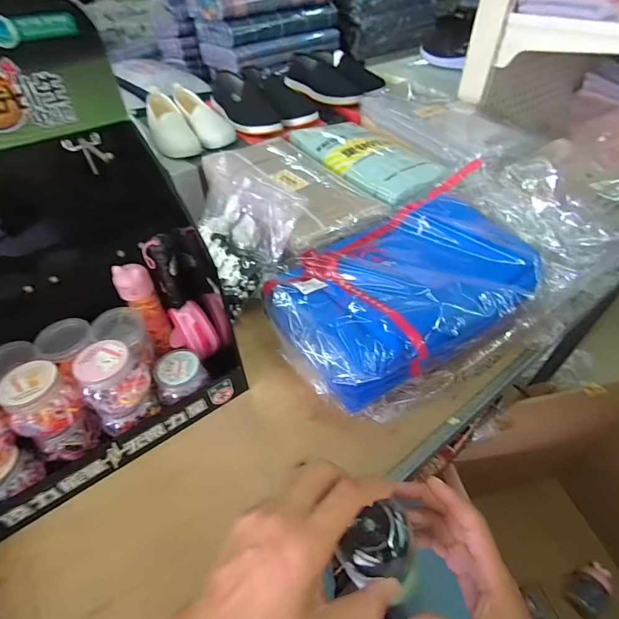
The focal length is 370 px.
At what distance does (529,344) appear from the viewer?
1.628 feet

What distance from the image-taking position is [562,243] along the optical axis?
1.579ft

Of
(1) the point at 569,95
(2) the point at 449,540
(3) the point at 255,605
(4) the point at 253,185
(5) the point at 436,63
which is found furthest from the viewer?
(1) the point at 569,95

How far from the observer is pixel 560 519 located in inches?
31.83

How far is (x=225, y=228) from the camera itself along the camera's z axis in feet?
2.083

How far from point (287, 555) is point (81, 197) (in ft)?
2.661

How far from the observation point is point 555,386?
56.3 cm

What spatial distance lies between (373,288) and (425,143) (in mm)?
470

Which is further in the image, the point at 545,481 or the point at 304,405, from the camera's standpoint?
the point at 545,481

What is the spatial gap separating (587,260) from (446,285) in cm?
19.3

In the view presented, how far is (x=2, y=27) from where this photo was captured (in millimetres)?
275

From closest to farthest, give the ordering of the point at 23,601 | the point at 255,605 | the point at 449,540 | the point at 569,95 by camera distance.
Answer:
the point at 255,605, the point at 449,540, the point at 23,601, the point at 569,95

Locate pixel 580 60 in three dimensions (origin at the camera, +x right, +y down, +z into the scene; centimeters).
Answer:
(79.0, -72.7, 106.2)

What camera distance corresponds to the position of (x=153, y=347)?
47.2 centimetres

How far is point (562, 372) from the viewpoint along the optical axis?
1.028m

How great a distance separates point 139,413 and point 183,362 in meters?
0.073

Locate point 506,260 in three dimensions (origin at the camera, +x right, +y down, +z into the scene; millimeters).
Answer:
(253, -63, 468)

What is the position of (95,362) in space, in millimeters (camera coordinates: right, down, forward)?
(-215, 53, 367)

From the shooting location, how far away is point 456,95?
0.878 metres

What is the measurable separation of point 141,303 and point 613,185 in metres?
0.754

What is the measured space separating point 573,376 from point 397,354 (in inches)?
38.35

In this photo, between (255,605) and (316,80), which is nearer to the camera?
(255,605)

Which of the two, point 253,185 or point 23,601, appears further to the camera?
point 253,185
